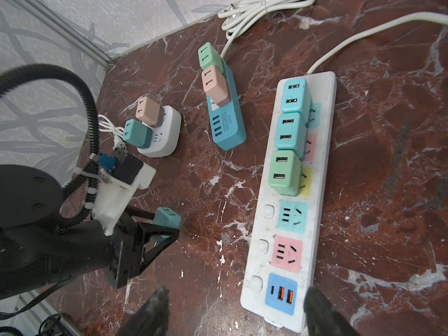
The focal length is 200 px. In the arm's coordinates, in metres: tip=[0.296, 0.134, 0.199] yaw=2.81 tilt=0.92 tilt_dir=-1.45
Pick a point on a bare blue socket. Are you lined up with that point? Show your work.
Bare blue socket: pixel (292, 217)
Spot straight below the gripper: (303, 271)
Offset right in the picture ≈ -0.007 m
Offset up in the picture ≈ 0.056 m
Picture right, in the arm's axes = (cos(yaw), sin(yaw)) = (cos(2.81), sin(2.81)) = (-0.946, 0.326)
Picture up, in the arm's axes = (-sin(yaw), cos(yaw)) = (-0.326, -0.946)
Move = offset right · picture right + offset up · picture up = -0.007 · (-0.946, 0.326) + 0.056 · (-0.326, -0.946) = (-0.012, -0.055) m
Target = tip + move = (0.296, 0.134) + (-0.012, -0.055) = (0.284, 0.079) m
Distance to move = √((-0.012)² + (-0.055)²) = 0.056 m
Lined up (within 0.02 m)? 0.056 ≥ 0.02, so no
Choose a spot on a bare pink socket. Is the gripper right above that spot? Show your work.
Bare pink socket: pixel (286, 253)
Spot straight below the gripper: (303, 271)
Offset right in the picture ≈ -0.018 m
Offset up in the picture ≈ 0.017 m
Picture right, in the arm's axes = (cos(yaw), sin(yaw)) = (cos(2.81), sin(2.81)) = (-0.946, 0.326)
Picture up, in the arm's axes = (-sin(yaw), cos(yaw)) = (-0.326, -0.946)
Move = offset right · picture right + offset up · picture up = -0.018 · (-0.946, 0.326) + 0.017 · (-0.326, -0.946) = (0.011, -0.022) m
Target = tip + move = (0.296, 0.134) + (0.011, -0.022) = (0.307, 0.112) m
Distance to move = √(0.011² + (-0.022)²) = 0.025 m
Lined up (within 0.02 m)? 0.025 ≥ 0.02, so no
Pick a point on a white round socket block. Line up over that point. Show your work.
White round socket block: pixel (165, 136)
Spot straight below the gripper: (303, 271)
Offset right in the picture ≈ -0.240 m
Offset up in the picture ≈ 0.227 m
Picture right, in the arm's axes = (cos(yaw), sin(yaw)) = (cos(2.81), sin(2.81)) = (-0.946, 0.326)
Picture up, in the arm's axes = (-sin(yaw), cos(yaw)) = (-0.326, -0.946)
Move = offset right · picture right + offset up · picture up = -0.240 · (-0.946, 0.326) + 0.227 · (-0.326, -0.946) = (0.153, -0.293) m
Target = tip + move = (0.296, 0.134) + (0.153, -0.293) = (0.449, -0.159) m
Distance to move = √(0.153² + (-0.293)²) = 0.331 m
Lined up before moving (within 0.02 m)? 0.331 ≥ 0.02, so no
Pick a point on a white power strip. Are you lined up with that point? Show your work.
White power strip: pixel (324, 149)
Spot straight below the gripper: (303, 271)
Offset right in the picture ≈ 0.042 m
Offset up in the picture ≈ 0.131 m
Picture right, in the arm's axes = (cos(yaw), sin(yaw)) = (cos(2.81), sin(2.81)) = (-0.946, 0.326)
Picture up, in the arm's axes = (-sin(yaw), cos(yaw)) = (-0.326, -0.946)
Move = offset right · picture right + offset up · picture up = 0.042 · (-0.946, 0.326) + 0.131 · (-0.326, -0.946) = (-0.082, -0.110) m
Target = tip + move = (0.296, 0.134) + (-0.082, -0.110) = (0.214, 0.024) m
Distance to move = √((-0.082)² + (-0.110)²) = 0.137 m
Lined up (within 0.02 m)? 0.137 ≥ 0.02, so no
